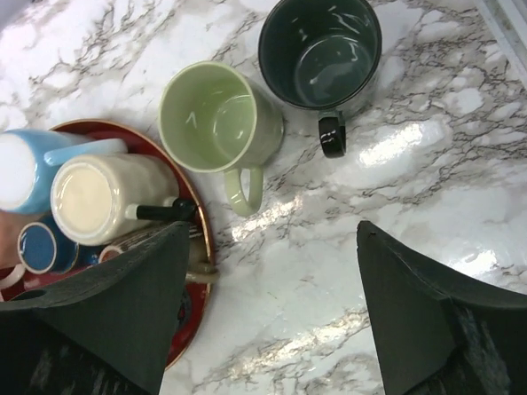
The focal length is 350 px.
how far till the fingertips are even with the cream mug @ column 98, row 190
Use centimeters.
11.2 centimeters.
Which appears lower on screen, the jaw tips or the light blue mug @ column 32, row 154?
The jaw tips.
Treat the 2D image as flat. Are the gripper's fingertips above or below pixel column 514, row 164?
Below.
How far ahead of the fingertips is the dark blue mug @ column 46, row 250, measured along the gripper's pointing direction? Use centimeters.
8.3 centimeters.
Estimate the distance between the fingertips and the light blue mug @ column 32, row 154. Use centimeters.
28.9 centimeters.
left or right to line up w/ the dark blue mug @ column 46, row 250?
Left.
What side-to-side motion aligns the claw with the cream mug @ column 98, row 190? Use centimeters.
Left: 15.8 centimeters.
